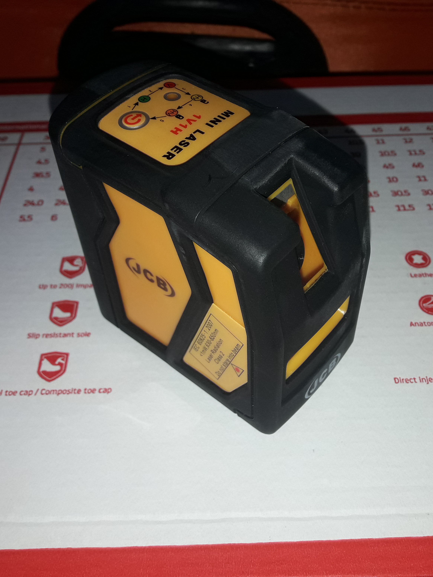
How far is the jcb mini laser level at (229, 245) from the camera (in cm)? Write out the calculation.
Endpoints: (54, 113), (355, 334)
True span ≈ 13.0 cm
Apparent span = √((355 - 54)² + (334 - 113)²) = 373 px
Focal length ≈ 620 px
Distance = focal length · true span / apparent span = 620 · 13.0 / 373 = 21.6 cm
